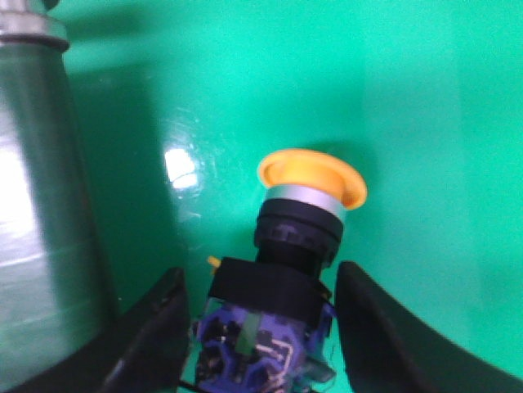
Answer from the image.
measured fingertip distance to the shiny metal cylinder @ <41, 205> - 65 mm
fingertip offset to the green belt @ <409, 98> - right by 60 mm, up by 46 mm, forward by 77 mm
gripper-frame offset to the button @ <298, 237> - right by 9 mm, up by 15 mm, forward by 8 mm
